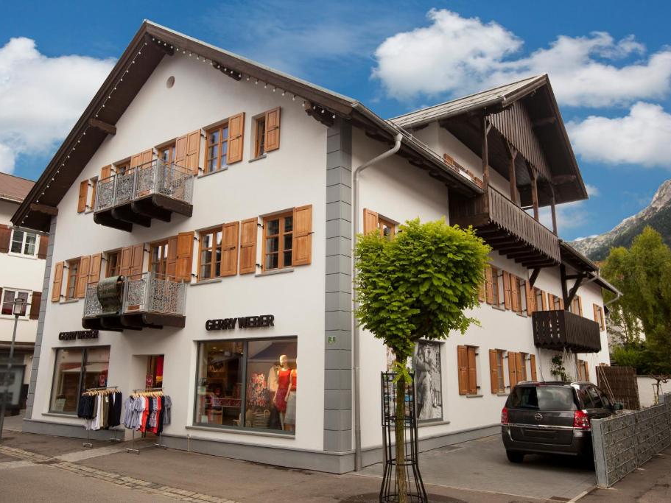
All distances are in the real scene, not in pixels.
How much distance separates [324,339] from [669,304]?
129ft

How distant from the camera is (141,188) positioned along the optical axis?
49.5 feet

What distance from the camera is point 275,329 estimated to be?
12485 millimetres

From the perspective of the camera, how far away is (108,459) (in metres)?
12.6

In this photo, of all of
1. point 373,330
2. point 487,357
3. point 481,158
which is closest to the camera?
point 373,330

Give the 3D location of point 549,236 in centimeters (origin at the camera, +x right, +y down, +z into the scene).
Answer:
(765, -53, 2047)

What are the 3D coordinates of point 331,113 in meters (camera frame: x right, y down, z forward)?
(-0.10, -3.00, 12.37)

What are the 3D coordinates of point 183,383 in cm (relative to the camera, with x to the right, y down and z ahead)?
(-378, 327, 1406)

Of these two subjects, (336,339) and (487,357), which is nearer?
(336,339)

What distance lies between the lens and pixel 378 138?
13.1 metres

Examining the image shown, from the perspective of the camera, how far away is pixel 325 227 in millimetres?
12201

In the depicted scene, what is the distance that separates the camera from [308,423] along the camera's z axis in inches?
451

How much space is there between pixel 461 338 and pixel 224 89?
375 inches

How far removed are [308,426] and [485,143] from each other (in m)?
9.39

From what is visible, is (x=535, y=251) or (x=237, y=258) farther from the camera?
(x=535, y=251)

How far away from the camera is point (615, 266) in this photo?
150 feet

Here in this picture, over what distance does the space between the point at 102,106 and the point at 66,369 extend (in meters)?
8.51

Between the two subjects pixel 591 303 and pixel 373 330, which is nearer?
pixel 373 330

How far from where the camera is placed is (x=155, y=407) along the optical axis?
548 inches

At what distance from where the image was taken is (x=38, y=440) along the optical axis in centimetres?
1596

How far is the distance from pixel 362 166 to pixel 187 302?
589cm

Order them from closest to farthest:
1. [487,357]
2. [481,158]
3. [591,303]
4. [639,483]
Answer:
[639,483]
[487,357]
[481,158]
[591,303]

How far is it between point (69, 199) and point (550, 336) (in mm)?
18101
